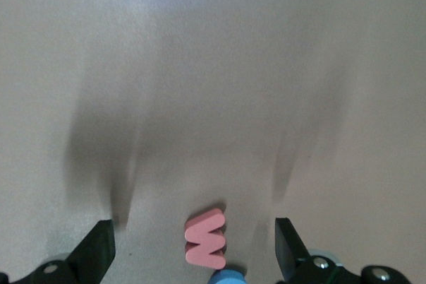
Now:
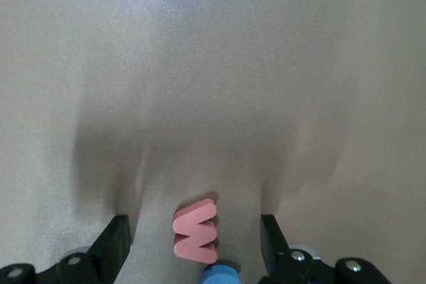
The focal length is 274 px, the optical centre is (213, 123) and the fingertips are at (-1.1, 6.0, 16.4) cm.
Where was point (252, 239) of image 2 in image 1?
[258, 244]
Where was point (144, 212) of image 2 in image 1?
[154, 219]
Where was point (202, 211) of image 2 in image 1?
[211, 220]
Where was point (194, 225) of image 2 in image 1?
[204, 233]
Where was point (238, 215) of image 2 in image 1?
[244, 223]
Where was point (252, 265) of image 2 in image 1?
[257, 269]
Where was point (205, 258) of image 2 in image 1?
[214, 264]
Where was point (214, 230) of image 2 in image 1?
[222, 238]
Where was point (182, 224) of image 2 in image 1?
[193, 233]
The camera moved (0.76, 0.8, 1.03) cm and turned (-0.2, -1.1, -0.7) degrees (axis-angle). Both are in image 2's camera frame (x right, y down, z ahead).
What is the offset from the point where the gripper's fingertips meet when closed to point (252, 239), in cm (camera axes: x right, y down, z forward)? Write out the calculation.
Match in image 1: (258, 244)
Lens distortion: small
Without the rotation = (258, 244) rotated by (0.2, 1.1, 0.7) degrees = (262, 244)
Shift in x = 262 - 252 = 10 px
Pixels from centre = 262 - 213 = 49 px
Depth = (focal length × move right - pixels from centre × move ahead) / shift = (274 × 0.76 - 49 × 1.03) / 10 = (208.24 - 50.47) / 10 = 157.77 / 10 = 15.8 cm
Right of the camera = (x - centre x) × depth / focal length = (252 - 213) × 15.8 / 274 = 2.2 cm
Down from the camera = (y - centre y) × depth / focal length = (239 - 123) × 15.8 / 274 = 6.7 cm
From the fingertips = (right, down, depth) - fingertips = (2.2, 6.7, 15.8) - (-1.1, 6.0, 16.4) = (3.3, 0.7, -0.6) cm
If I closed now, would that point be between the fingertips? maybe
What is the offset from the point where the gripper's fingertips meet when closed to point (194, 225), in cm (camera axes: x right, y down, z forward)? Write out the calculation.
Match in image 1: (204, 233)
Lens distortion: small
Without the rotation = (204, 233) rotated by (0.2, 1.1, 0.7) degrees = (208, 232)
Shift in x = 208 - 194 = 14 px
Pixels from centre = 208 - 213 = -5 px
Depth = (focal length × move right - pixels from centre × move ahead) / shift = (274 × 0.76 - (-5) × 1.03) / 14 = (208.24 - (-5.15)) / 14 = 213.39 / 14 = 15.2 cm
Right of the camera = (x - centre x) × depth / focal length = (194 - 213) × 15.2 / 274 = -1.1 cm
Down from the camera = (y - centre y) × depth / focal length = (225 - 123) × 15.2 / 274 = 5.7 cm
From the fingertips = (right, down, depth) - fingertips = (-1.1, 5.7, 15.2) - (-1.1, 6.0, 16.4) = (0.0, -0.3, -1.2) cm
If I closed now, would that point be between the fingertips? yes
